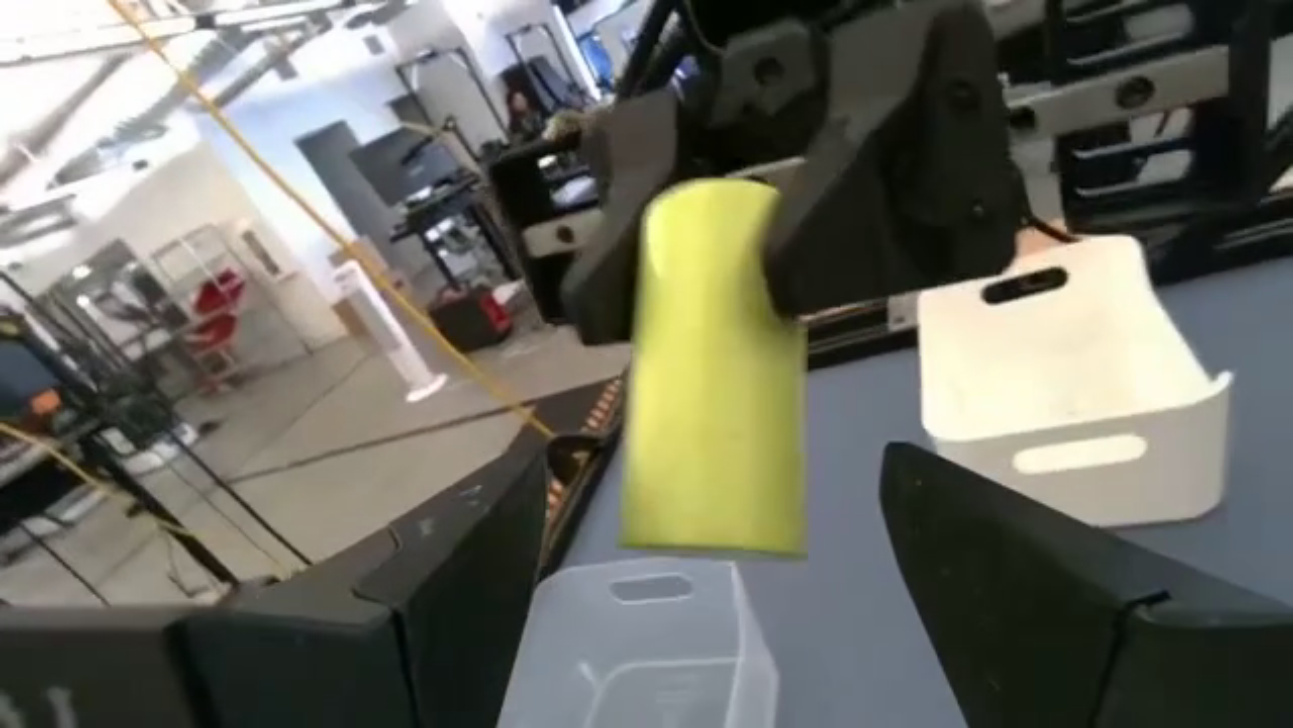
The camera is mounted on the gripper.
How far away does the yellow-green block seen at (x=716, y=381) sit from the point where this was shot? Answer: 9.6 centimetres or so.
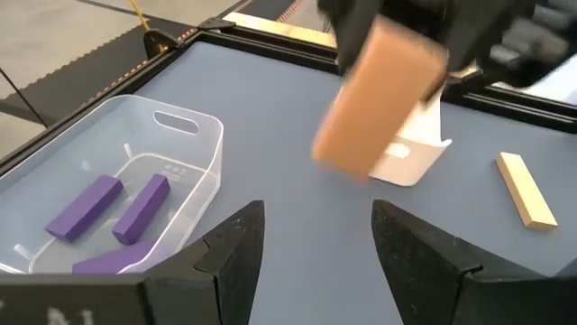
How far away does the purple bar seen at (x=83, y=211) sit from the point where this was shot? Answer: 28.6 centimetres or so.
